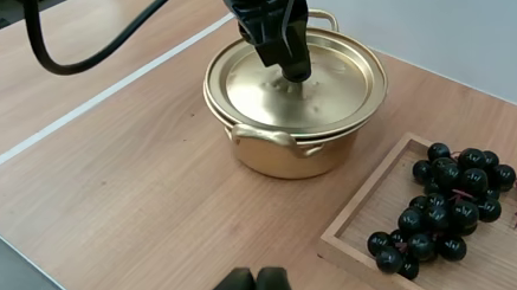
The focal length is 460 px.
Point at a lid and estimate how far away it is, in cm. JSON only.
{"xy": [344, 90], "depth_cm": 42.5}
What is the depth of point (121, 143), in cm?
46.6
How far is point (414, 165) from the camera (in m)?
0.43
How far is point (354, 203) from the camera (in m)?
0.40
